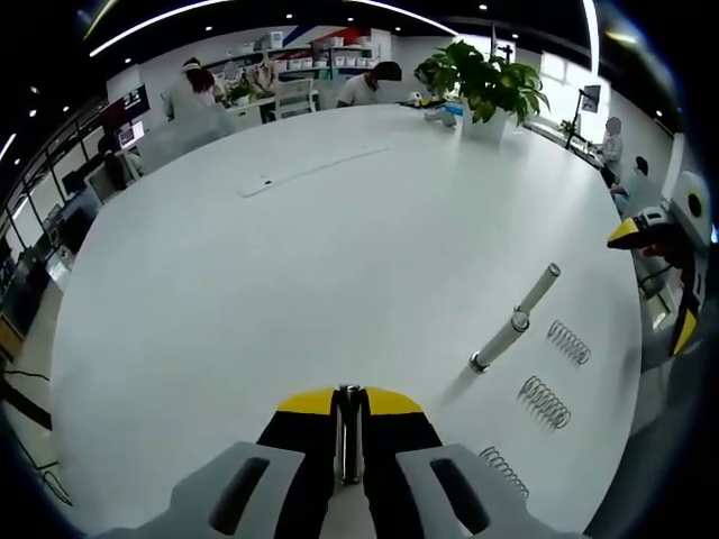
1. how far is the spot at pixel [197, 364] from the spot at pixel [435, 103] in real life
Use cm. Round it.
135
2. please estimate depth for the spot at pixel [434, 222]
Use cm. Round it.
26
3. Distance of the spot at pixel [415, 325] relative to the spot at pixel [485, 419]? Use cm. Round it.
9
